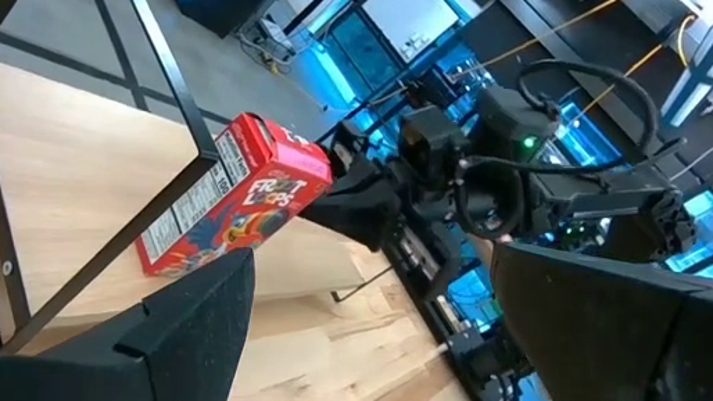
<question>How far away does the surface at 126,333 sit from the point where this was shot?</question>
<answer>6.2 cm</answer>
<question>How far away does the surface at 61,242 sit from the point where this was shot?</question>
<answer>24.1 cm</answer>
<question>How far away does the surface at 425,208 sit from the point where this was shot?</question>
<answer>38.2 cm</answer>
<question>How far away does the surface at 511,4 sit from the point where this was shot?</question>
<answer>206.8 cm</answer>
